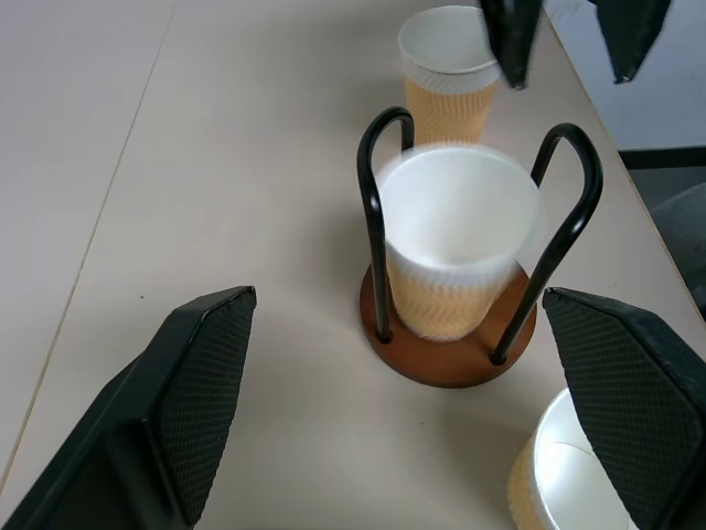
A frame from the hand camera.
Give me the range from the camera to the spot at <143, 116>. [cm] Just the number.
39.0

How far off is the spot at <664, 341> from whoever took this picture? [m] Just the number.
0.070

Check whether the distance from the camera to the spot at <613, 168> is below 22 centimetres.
Nope

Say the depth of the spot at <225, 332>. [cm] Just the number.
8.4

